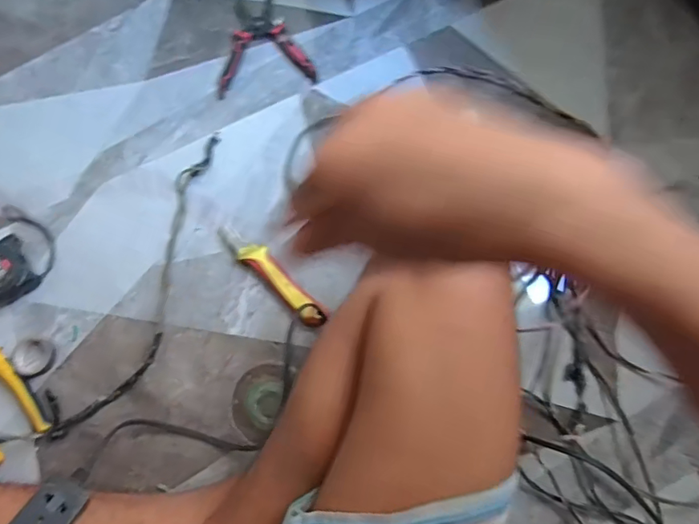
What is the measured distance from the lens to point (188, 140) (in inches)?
24.86

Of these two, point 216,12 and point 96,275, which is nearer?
point 96,275

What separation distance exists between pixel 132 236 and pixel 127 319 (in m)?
0.107

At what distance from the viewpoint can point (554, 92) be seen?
783mm

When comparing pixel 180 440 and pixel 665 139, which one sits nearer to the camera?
pixel 180 440

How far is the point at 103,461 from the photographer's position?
1.741 feet

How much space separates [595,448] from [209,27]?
72.0 cm

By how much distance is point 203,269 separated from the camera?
59.0 centimetres

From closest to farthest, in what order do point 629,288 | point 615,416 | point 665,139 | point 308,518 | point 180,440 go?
point 629,288 < point 308,518 < point 180,440 < point 615,416 < point 665,139

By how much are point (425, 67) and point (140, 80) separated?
15.75 inches

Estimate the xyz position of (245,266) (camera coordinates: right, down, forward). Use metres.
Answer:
(-0.130, 0.005, 0.597)

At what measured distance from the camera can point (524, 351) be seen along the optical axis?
583 mm

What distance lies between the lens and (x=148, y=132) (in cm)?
63.0

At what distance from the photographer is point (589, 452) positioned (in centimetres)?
58.9

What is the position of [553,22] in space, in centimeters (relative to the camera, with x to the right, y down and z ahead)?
(29.5, -35.7, 77.0)

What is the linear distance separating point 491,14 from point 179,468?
0.798m

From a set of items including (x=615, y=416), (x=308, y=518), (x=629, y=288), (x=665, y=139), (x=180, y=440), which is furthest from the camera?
(x=665, y=139)

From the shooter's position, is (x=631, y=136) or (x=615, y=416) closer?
(x=615, y=416)

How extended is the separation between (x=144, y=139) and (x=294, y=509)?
0.484 metres

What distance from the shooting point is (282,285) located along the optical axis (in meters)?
0.576

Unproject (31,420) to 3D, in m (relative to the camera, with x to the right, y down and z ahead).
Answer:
(-0.355, 0.177, 0.515)

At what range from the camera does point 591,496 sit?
56.6 cm

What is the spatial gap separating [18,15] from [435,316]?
0.757 metres
